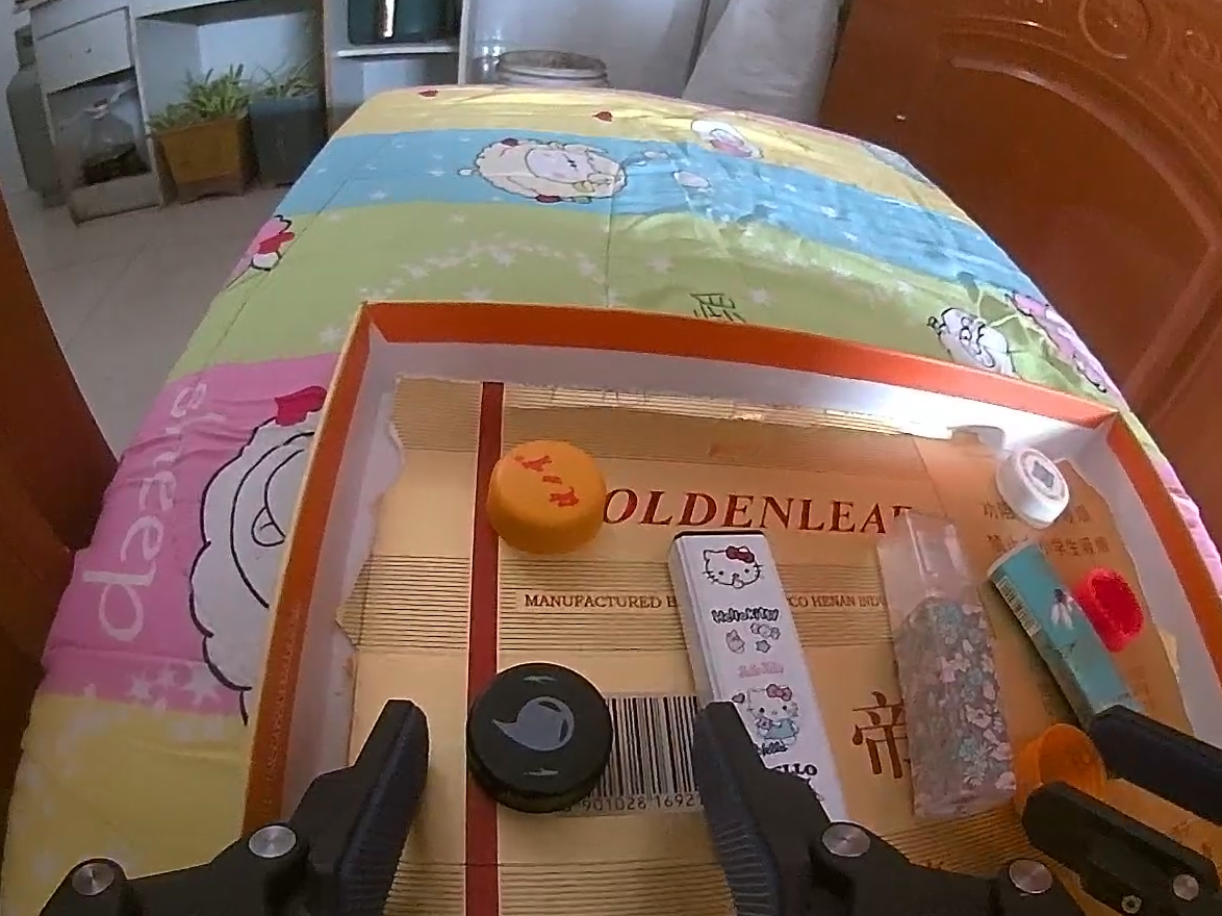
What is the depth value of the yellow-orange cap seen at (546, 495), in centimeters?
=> 15.7
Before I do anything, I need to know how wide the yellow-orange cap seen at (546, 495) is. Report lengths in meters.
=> 0.029
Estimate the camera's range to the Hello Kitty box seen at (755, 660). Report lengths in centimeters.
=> 13.6
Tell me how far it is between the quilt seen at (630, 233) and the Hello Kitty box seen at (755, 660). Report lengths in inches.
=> 8.7
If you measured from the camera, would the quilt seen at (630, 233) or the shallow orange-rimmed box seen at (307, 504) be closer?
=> shallow orange-rimmed box
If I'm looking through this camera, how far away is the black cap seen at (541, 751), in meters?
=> 0.120
